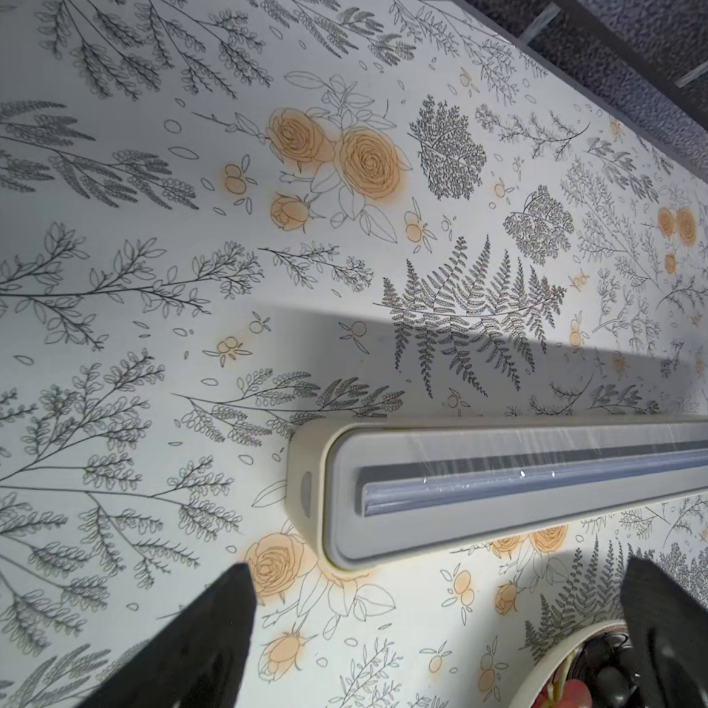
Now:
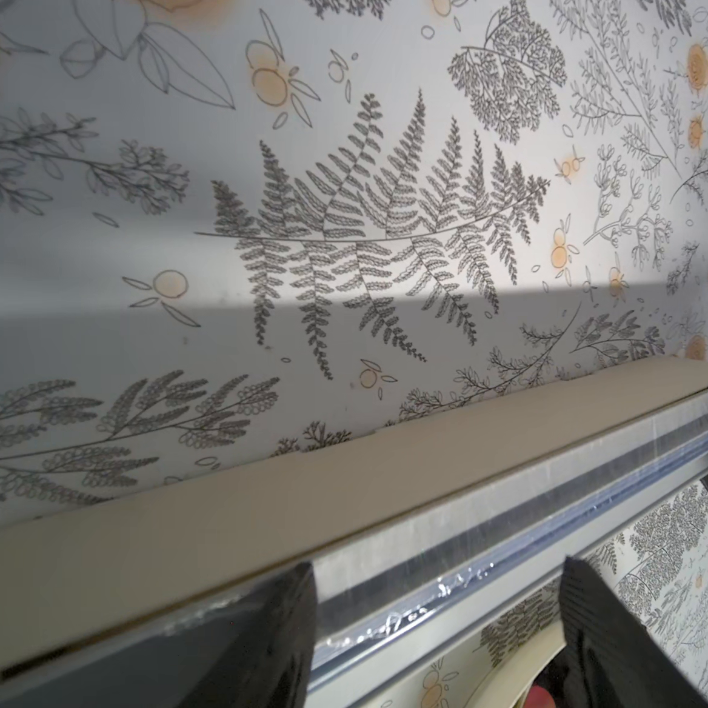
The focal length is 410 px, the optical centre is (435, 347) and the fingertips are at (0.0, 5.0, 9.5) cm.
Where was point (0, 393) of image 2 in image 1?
[280, 374]
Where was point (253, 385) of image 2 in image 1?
[390, 393]
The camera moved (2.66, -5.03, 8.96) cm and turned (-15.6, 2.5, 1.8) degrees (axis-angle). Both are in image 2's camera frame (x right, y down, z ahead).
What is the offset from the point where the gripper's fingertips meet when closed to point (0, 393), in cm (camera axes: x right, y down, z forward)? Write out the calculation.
Same point in image 1: (280, 374)
Lens distortion: small
With the camera's turn undone = (280, 374) rotated by (15.6, -2.5, -1.8) degrees = (255, 266)
Parallax in x = 255 − 0 = 255 px
Pixels from centre = 255 − 435 = -180 px
Depth = (focal length × move right − pixels from centre × move ahead) / parallax = (410 × 2.66 − (-180) × 8.96) / 255 = (1090.6 − (-1612.8)) / 255 = 2703.4 / 255 = 10.6 cm
Right of the camera = (x − centre x) × depth / focal length = (0 − 435) × 10.6 / 410 = -11.2 cm
Down from the camera = (y − centre y) × depth / focal length = (393 − 347) × 10.6 / 410 = 1.2 cm
Offset = (right, down, depth) − fingertips = (-11.2, 1.2, 10.6) − (0.0, 5.0, 9.5) = (-11.2, -3.8, 1.1) cm
Is that point where the fingertips would close? no
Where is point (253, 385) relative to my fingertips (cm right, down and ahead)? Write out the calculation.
Same point in image 1: (390, 393)
Lens distortion: small
With the camera's turn undone = (390, 393) rotated by (15.6, -2.5, -1.8) degrees = (371, 282)
Parallax in x = 371 − 253 = 118 px
Pixels from centre = 371 − 435 = -64 px
Depth = (focal length × move right − pixels from centre × move ahead) / parallax = (410 × 2.66 − (-64) × 8.96) / 118 = (1090.6 − (-573.44)) / 118 = 1664.04 / 118 = 14.1 cm
Right of the camera = (x − centre x) × depth / focal length = (253 − 435) × 14.1 / 410 = -6.3 cm
Down from the camera = (y − centre y) × depth / focal length = (385 − 347) × 14.1 / 410 = 1.3 cm
Offset = (right, down, depth) − fingertips = (-6.3, 1.3, 14.1) − (0.0, 5.0, 9.5) = (-6.3, -3.7, 4.6) cm
Is that point where the fingertips would close? no
